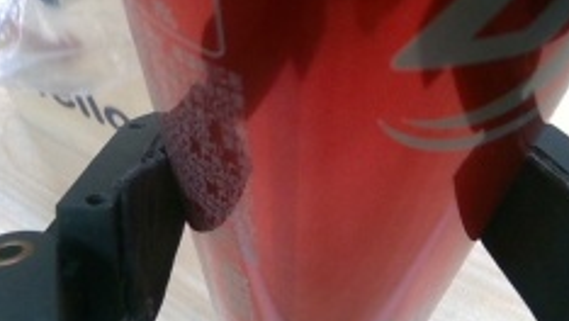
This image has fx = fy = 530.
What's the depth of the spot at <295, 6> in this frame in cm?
Around 4.2 cm.
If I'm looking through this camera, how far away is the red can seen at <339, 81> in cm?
Around 4.7 cm.
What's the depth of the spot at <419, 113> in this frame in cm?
Around 5.0 cm.
